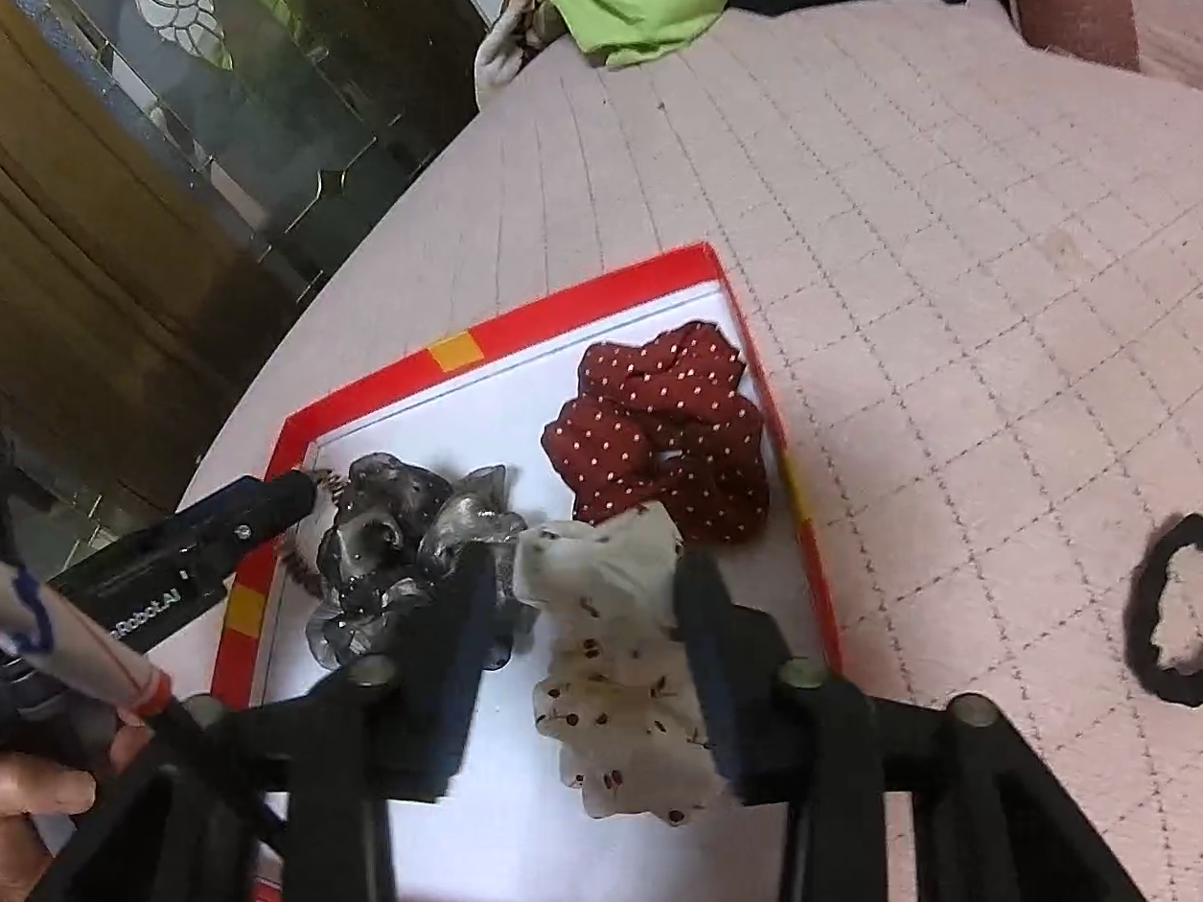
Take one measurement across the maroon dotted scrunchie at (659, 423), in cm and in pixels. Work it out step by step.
Actual size ≈ 7.7 cm
Opposite edges: (542, 445), (762, 427)
Size in the image = √((762 - 542)² + (445 - 427)²) = 221 px
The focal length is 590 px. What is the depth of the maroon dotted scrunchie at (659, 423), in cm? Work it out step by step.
Depth = focal length × actual size / size in the image = 590 × 7.7 / 221 = 20.6 cm
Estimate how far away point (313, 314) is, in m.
0.50
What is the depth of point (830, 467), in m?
0.20
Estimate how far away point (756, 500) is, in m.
0.18
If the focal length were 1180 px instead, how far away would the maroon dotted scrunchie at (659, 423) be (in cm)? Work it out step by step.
Depth = focal length × actual size / size in the image = 1180 × 7.7 / 221 = 41.1 cm
